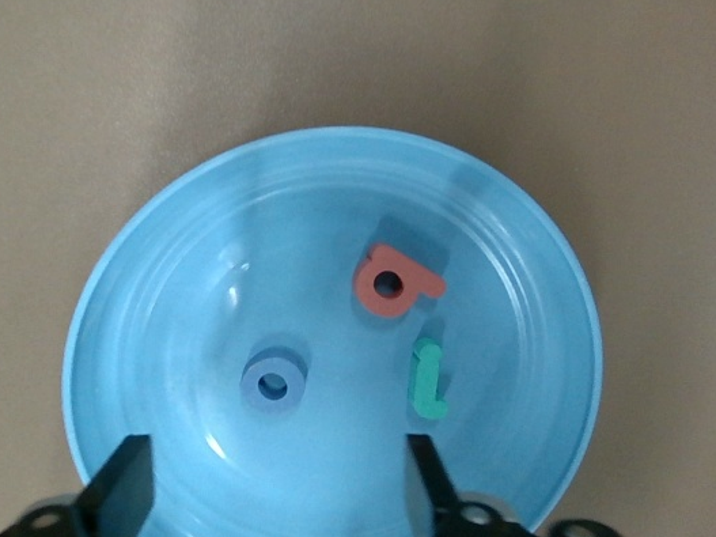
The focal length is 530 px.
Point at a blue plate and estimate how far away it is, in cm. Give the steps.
Position in the image: (147, 290)
Edge pixels: (65, 351), (601, 351)
Apparent span = 601 - 65 = 536 px
Actual span ≈ 19.2 cm
Distance from the camera = focal length × actual span / apparent span = 530 × 19.2 / 536 = 19.0 cm
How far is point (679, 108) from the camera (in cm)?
20.6
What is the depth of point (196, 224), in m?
0.187
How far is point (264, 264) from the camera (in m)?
0.200
